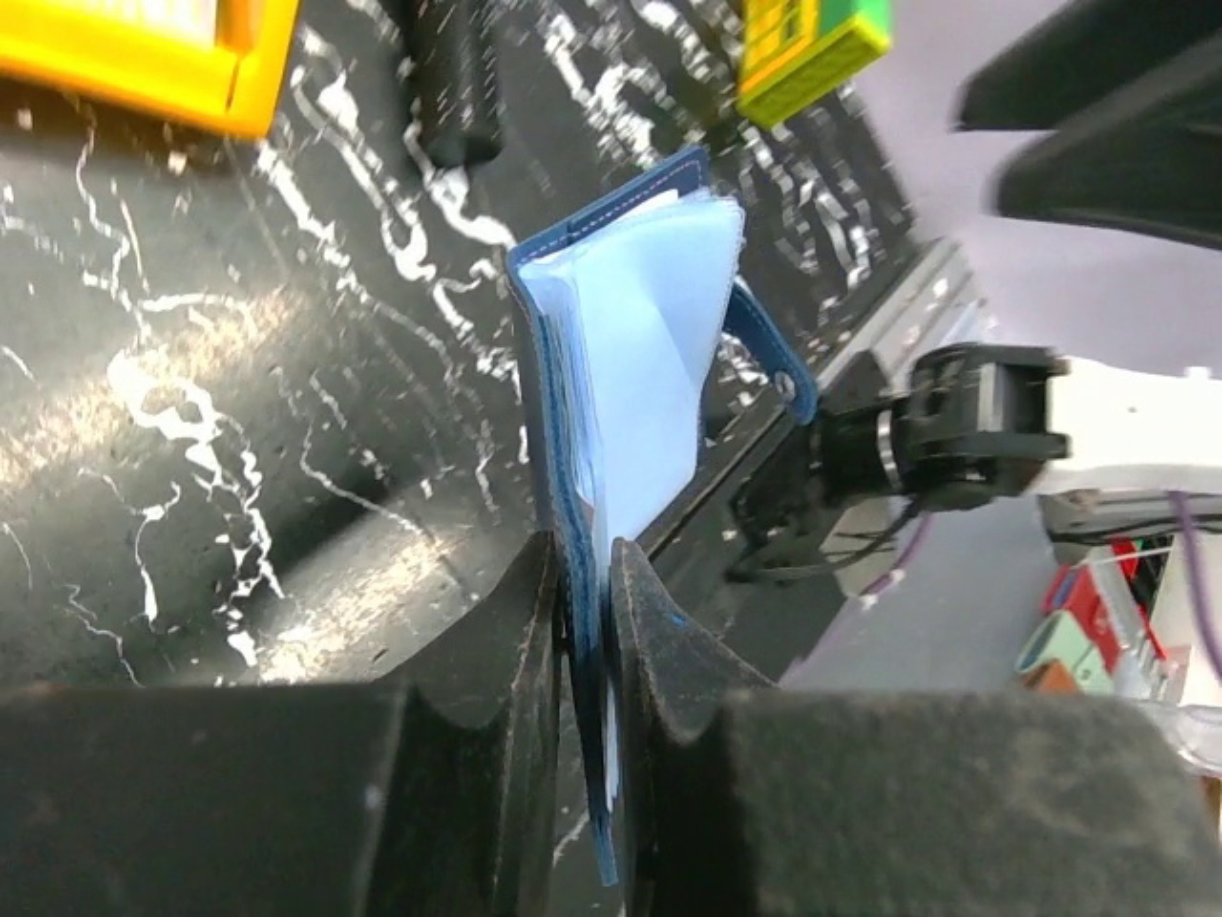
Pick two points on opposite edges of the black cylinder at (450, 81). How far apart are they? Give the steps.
True span ~ 3.8 cm
Edges: (415, 85), (495, 77)
Span in the image = sqrt((495 - 415)**2 + (85 - 77)**2) = 80 px
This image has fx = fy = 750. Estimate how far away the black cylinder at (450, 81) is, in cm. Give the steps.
Distance = focal length * true span / span in the image = 750 * 3.8 / 80 = 35.6 cm
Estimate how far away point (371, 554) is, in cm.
32.3
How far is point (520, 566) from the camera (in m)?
0.12
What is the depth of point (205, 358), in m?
0.29
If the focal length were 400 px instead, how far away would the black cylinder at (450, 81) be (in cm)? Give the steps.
Distance = focal length * true span / span in the image = 400 * 3.8 / 80 = 19.0 cm
